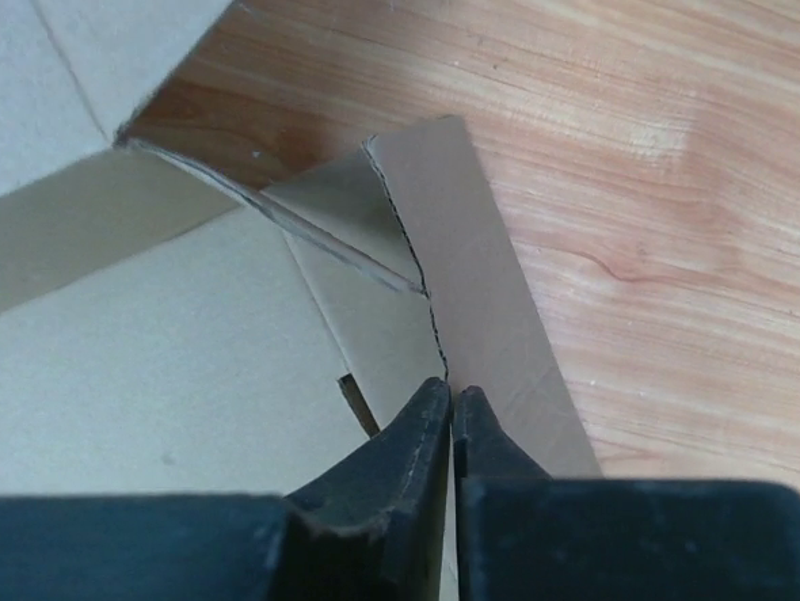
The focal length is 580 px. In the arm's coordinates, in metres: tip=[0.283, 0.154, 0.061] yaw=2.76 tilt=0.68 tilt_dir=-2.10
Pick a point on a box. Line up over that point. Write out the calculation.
Box: at (152, 342)
Spot straight below the gripper: (443, 352)
Offset right in the image ≈ -0.091 m
Offset up in the image ≈ 0.006 m
Image right, in the arm's axes = (cos(yaw), sin(yaw)) = (cos(2.76), sin(2.76)) = (-0.928, 0.372)
Image up, in the arm's axes = (-sin(yaw), cos(yaw)) = (-0.372, -0.928)
Move = offset right × image right + offset up × image up = -0.091 × (-0.928, 0.372) + 0.006 × (-0.372, -0.928) = (0.082, -0.039) m
Goal = tip + move = (0.283, 0.154) + (0.082, -0.039) = (0.365, 0.115) m
Length of the move = √(0.082² + (-0.039)²) = 0.091 m
Lined up before moving (within 0.02 m)? 0.091 ≥ 0.02, so no
